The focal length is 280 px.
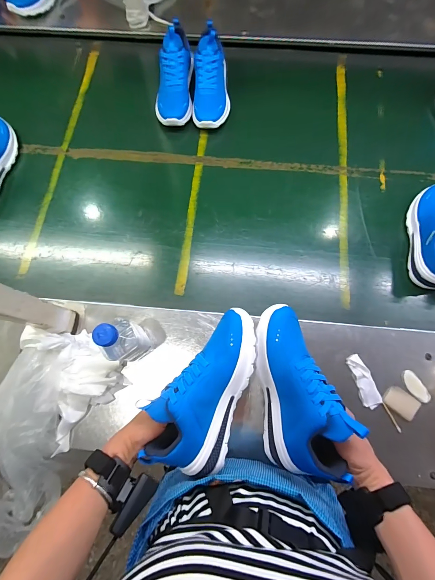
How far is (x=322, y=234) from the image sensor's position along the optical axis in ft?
2.070

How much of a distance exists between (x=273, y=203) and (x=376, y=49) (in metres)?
0.517

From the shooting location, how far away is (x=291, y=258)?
616mm

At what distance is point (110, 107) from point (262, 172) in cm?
135.8

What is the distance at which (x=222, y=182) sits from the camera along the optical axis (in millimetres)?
663

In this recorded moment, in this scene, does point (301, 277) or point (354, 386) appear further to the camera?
point (301, 277)

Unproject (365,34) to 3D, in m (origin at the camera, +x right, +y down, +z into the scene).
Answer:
(0.381, -0.658, 0.725)

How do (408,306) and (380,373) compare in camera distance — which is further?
(408,306)

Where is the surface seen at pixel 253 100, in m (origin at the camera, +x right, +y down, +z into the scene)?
(0.093, -0.489, 0.728)

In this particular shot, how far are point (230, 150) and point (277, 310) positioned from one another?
47.7 centimetres

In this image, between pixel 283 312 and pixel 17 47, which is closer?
pixel 283 312

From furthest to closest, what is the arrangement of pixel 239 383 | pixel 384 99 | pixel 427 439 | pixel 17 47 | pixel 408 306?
pixel 17 47 → pixel 384 99 → pixel 408 306 → pixel 427 439 → pixel 239 383

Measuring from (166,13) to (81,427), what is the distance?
1.079 metres

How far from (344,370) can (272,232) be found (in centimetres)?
31.9

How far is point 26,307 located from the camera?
41.8cm

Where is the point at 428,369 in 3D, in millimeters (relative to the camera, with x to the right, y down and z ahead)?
(392, 147, 524)

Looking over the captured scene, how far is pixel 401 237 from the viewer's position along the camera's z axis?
63.5 centimetres

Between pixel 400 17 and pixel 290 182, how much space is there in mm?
519

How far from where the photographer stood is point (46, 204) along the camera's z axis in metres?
0.655

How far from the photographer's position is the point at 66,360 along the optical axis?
510 millimetres

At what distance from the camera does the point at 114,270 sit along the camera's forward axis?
0.614 metres

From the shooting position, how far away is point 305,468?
37.1 cm

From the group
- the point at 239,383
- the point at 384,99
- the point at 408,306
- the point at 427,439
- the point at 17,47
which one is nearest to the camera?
the point at 239,383
